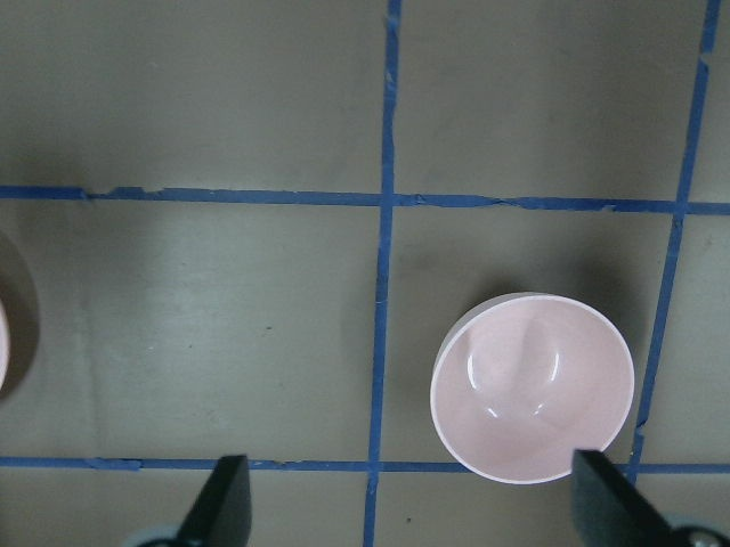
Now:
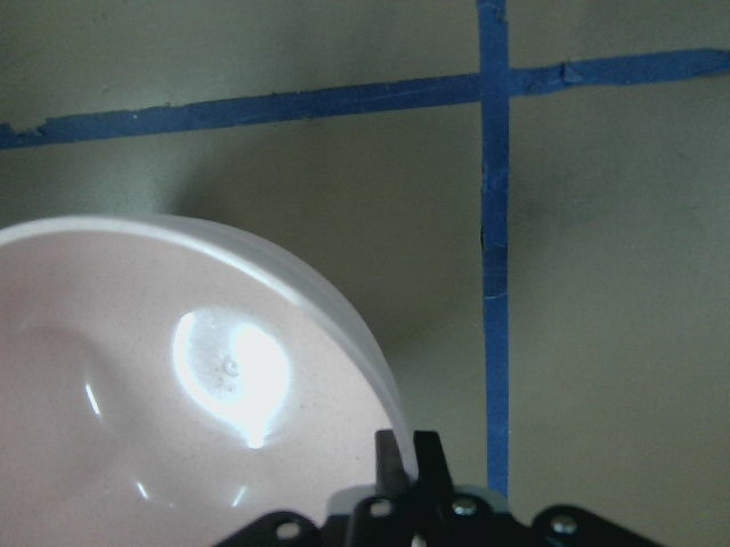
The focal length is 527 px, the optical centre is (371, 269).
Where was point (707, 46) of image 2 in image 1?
[477, 195]
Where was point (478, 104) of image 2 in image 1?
[378, 207]
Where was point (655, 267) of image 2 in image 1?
[457, 293]
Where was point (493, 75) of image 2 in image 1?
[385, 196]
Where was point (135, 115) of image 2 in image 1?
[212, 192]
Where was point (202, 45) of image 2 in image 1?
[253, 165]
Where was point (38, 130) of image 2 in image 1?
[159, 193]
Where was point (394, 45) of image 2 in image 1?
[342, 177]
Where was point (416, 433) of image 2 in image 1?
on the gripper
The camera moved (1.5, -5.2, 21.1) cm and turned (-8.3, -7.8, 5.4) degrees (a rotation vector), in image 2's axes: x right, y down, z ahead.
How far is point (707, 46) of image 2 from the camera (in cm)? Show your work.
In image 1: (477, 195)
Lens distortion: small
Corrected for the turn = (477, 195) rotated by (8.3, 7.8, -5.4) degrees = (547, 96)
Parallax in x = 547 - 707 = -160 px
Pixels from centre = 547 - 371 = 176 px
Depth = (focal length × move right - pixels from centre × move ahead) / parallax = (527 × 1.5 - 176 × 21.1) / (-160) = (790.5 - 3713.6) / (-160) = -2923.1 / (-160) = 18.3 cm
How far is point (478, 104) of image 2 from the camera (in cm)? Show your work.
In image 1: (378, 207)
Lens distortion: small
Corrected for the turn = (378, 207) rotated by (8.3, 7.8, -5.4) degrees = (442, 123)
Parallax in x = 442 - 478 = -36 px
Pixels from centre = 442 - 371 = 71 px
Depth = (focal length × move right - pixels from centre × move ahead) / parallax = (527 × 1.5 - 71 × 21.1) / (-36) = (790.5 - 1498.1) / (-36) = -707.6 / (-36) = 19.7 cm
